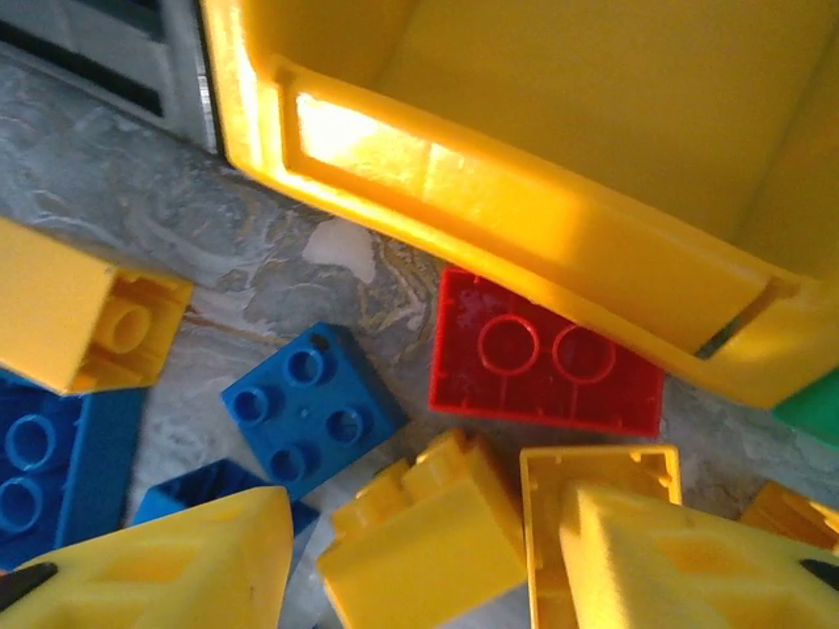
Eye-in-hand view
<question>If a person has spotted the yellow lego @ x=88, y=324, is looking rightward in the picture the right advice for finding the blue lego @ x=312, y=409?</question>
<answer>yes</answer>
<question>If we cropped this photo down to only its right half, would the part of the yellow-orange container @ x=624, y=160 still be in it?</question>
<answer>yes</answer>
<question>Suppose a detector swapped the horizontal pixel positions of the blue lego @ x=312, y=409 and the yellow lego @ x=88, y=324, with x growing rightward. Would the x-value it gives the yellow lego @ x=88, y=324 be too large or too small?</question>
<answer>too large</answer>
